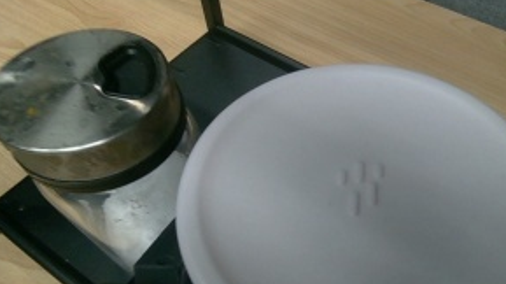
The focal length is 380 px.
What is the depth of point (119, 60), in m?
0.120
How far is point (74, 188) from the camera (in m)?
0.116
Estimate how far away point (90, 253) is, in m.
0.199
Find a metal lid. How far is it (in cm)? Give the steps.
Location: (81, 106)
Edges: (8, 150), (167, 71)
Size in pixels = sqrt((167 - 8)^2 + (150 - 71)^2) = 178 px
Physical size ≈ 4.9 cm
Distance = focal length * physical size / size in pixels = 380 * 4.9 / 178 = 10.5 cm
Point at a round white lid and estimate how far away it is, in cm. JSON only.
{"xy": [368, 214], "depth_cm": 5.5}
